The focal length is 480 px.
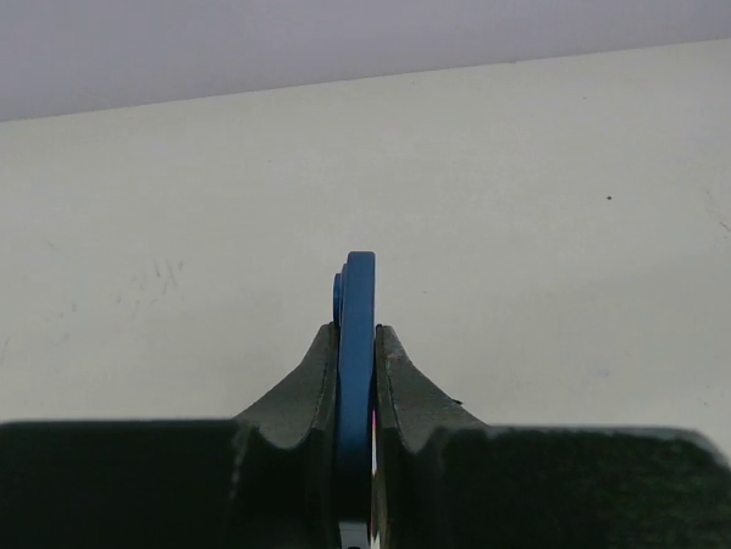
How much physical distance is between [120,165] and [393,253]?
0.308 metres

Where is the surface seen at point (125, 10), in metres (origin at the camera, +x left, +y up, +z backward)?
(0.233, 0.255, -0.461)

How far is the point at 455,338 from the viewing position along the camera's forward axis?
39.6 centimetres

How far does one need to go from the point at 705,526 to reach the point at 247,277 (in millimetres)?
418

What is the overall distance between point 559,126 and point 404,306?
0.308 metres

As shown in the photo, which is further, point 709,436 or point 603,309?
point 603,309

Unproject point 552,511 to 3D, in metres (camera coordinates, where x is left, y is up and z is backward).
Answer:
(-0.012, -0.015, -0.030)

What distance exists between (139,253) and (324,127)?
239 millimetres

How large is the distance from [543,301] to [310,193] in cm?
24.6

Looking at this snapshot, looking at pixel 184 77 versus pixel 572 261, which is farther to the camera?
pixel 184 77

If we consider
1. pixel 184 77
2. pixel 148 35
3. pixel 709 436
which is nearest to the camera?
pixel 709 436

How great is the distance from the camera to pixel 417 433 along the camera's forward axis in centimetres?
6.9

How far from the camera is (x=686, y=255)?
44.8 centimetres

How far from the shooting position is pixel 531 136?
53.9 cm

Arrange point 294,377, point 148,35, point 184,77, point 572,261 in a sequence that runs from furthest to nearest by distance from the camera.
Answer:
point 184,77, point 148,35, point 572,261, point 294,377

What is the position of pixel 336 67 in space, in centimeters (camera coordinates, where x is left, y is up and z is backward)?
(3.5, 24.4, -56.6)

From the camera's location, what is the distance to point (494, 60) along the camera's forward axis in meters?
0.608

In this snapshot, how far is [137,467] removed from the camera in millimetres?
32

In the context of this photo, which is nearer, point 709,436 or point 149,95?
point 709,436

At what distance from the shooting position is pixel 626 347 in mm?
395

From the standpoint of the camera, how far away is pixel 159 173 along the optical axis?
49.8 centimetres

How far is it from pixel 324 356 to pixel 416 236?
35.1cm

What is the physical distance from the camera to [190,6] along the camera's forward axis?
0.472m
